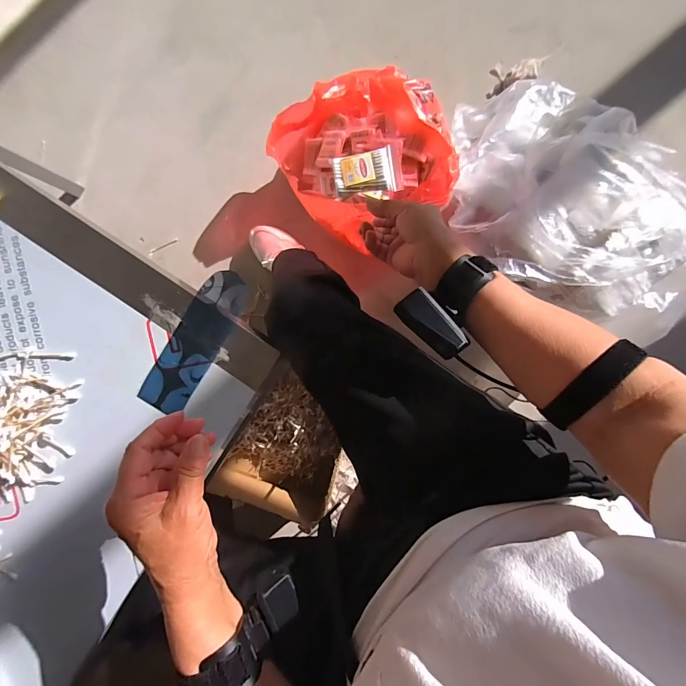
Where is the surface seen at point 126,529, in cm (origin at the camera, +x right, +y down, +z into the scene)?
(-15.2, 13.1, 24.5)

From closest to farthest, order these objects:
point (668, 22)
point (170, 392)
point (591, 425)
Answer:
point (591, 425) → point (170, 392) → point (668, 22)

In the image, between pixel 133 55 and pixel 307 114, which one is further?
pixel 133 55

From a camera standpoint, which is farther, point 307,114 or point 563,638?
point 307,114

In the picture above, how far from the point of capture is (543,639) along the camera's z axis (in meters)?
0.146

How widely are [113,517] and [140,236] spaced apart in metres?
0.822

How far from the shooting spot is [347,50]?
2.869 ft

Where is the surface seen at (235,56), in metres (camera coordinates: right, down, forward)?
(-0.265, -0.703, 0.857)

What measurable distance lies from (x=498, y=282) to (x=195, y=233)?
81.4 cm

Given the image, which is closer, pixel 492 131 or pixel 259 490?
pixel 492 131

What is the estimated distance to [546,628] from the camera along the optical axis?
14.8 centimetres

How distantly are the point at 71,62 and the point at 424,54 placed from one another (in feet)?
2.866

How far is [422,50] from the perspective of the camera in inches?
33.75

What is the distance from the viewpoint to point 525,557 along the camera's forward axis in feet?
0.618

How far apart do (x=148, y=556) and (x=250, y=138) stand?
0.925 m

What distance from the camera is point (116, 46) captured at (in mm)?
857

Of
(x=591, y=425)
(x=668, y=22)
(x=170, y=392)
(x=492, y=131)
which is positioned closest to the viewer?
(x=591, y=425)

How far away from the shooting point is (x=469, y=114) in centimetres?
76.0

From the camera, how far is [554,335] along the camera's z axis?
0.894 feet

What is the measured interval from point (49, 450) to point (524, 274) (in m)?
0.734

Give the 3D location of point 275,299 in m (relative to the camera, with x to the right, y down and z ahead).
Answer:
(-0.079, -0.051, 0.407)

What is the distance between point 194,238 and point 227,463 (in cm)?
57.9

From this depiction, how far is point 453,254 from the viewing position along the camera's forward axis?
32.4cm
